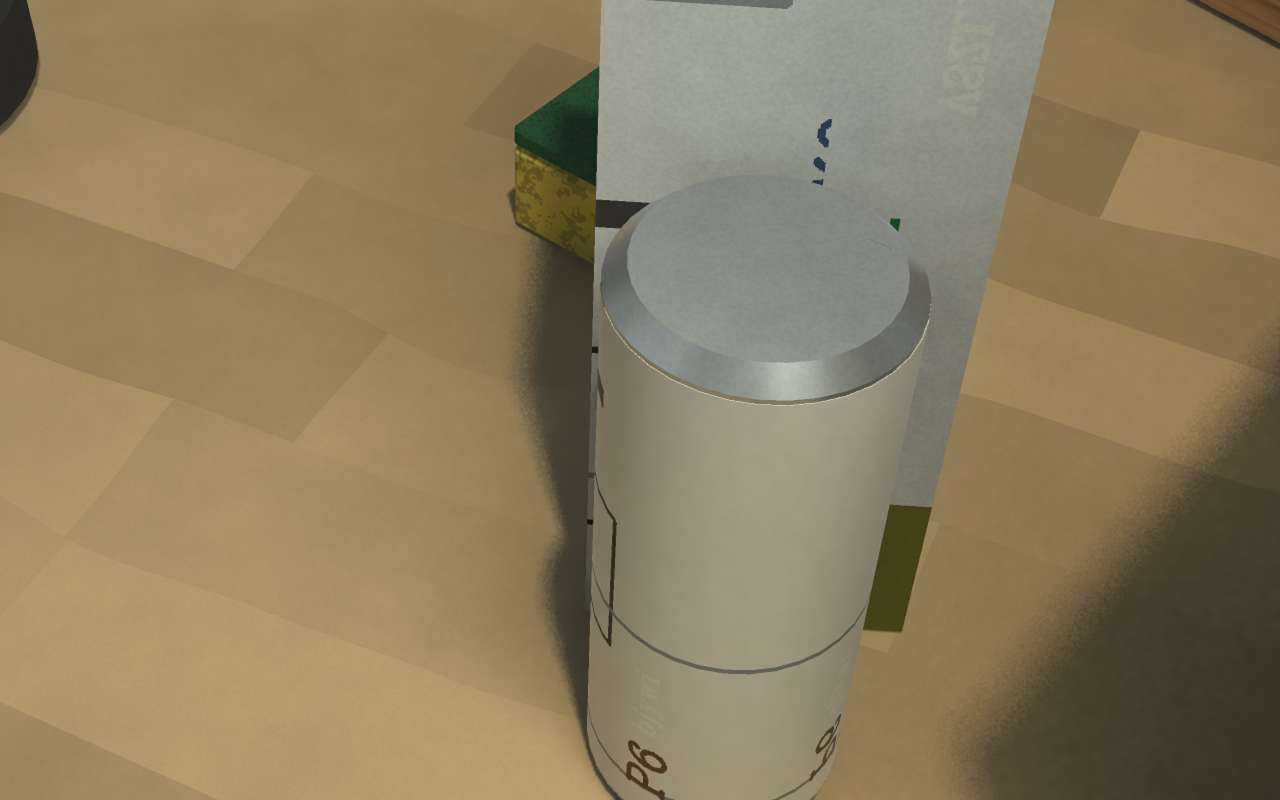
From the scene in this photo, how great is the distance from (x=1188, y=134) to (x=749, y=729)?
288mm

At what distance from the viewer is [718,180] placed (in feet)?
0.962

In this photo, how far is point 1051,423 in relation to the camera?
1.457ft

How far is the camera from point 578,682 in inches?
15.10

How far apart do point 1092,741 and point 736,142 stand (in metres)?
0.162

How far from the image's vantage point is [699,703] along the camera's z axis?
0.322 meters

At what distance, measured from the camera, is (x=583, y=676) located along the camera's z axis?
0.385 meters

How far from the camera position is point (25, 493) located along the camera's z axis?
0.415 metres

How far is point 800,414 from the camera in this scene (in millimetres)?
266

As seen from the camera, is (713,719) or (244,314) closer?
(713,719)

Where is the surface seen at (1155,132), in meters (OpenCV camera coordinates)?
(0.156, -0.081, 0.531)

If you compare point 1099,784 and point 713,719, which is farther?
point 1099,784

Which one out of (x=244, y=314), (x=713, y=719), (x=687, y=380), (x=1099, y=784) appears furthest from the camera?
(x=244, y=314)

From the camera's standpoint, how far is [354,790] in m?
0.363

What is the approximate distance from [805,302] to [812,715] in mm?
96

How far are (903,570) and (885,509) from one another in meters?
0.079

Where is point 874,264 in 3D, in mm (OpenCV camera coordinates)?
(37, -22, 280)

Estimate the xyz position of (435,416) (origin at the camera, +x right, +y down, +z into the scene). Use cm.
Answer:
(-5.1, 0.4, 43.7)

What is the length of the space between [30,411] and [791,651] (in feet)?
0.718

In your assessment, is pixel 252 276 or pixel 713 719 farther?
pixel 252 276

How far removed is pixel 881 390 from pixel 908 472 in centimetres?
9.0

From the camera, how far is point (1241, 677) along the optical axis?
391 millimetres

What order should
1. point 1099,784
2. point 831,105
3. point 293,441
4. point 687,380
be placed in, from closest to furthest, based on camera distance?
point 687,380 → point 831,105 → point 1099,784 → point 293,441
